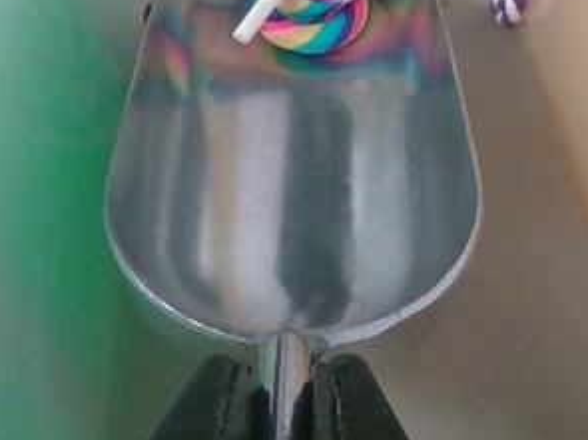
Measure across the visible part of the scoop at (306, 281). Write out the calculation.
True span ≈ 4.4 cm
Endpoints: (132, 281), (453, 281)
Span in the image = 453 − 132 = 321 px
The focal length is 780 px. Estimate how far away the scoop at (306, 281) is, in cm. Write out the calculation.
Distance from the camera = focal length × true span / span in the image = 780 × 4.4 / 321 = 10.7 cm
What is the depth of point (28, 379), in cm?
11.9
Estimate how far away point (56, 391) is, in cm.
12.7
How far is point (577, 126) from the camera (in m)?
0.163
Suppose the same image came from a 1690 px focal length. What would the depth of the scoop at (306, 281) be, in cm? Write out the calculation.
Distance from the camera = focal length × true span / span in the image = 1690 × 4.4 / 321 = 23.2 cm
